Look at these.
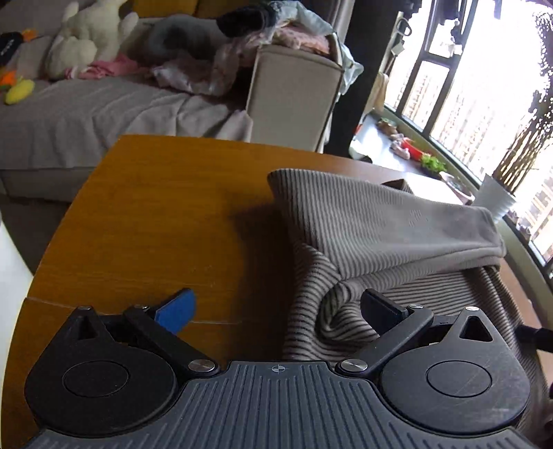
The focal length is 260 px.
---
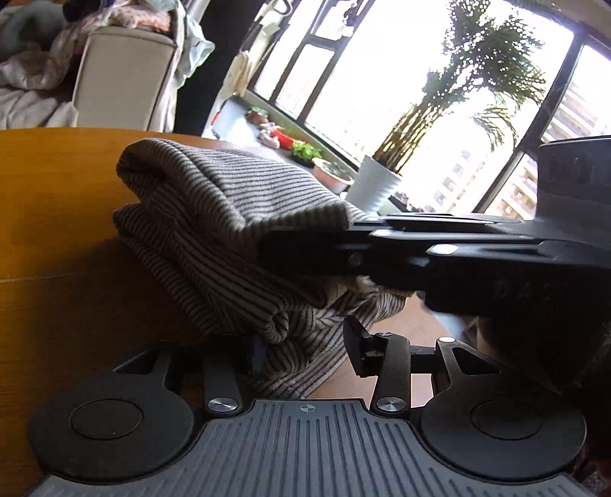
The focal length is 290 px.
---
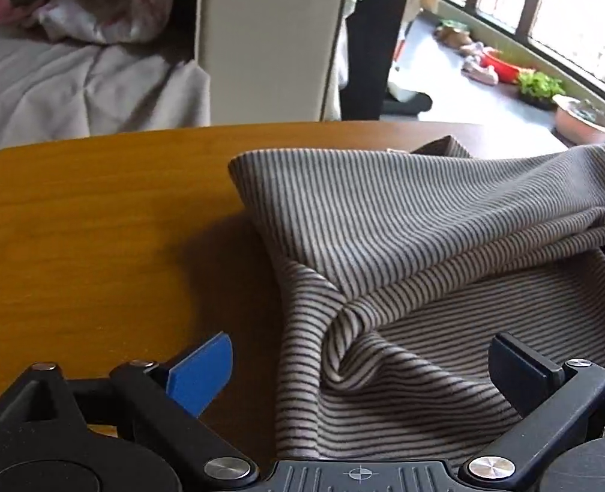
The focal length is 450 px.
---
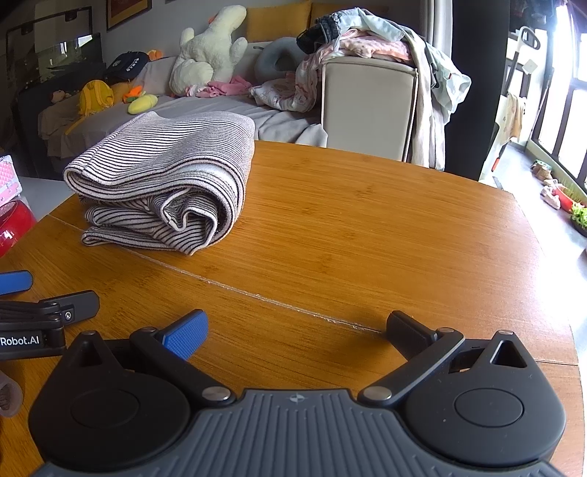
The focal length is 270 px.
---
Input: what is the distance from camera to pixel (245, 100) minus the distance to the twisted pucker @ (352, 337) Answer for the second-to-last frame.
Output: 54.1 cm
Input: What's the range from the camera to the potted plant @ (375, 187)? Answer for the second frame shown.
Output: 180.9 cm
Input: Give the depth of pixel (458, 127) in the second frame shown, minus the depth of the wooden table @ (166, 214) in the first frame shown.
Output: 148.5 cm
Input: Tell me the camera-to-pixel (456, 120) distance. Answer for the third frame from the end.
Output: 169.3 cm
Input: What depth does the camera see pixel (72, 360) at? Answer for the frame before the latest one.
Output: 20.0 cm
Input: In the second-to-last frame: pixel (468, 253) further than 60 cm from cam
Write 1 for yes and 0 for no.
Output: 0
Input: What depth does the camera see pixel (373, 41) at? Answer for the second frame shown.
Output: 213.6 cm
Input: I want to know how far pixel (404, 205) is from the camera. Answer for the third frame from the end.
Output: 203.3 cm
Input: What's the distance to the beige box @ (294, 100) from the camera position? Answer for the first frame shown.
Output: 64.8 cm
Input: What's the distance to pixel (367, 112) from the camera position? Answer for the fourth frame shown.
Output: 61.9 cm
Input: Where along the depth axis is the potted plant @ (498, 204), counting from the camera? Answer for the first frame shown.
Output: 127.1 cm
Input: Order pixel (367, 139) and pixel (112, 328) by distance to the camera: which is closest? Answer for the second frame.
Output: pixel (112, 328)
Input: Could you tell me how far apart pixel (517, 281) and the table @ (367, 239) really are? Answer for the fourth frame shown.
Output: 14.2 cm
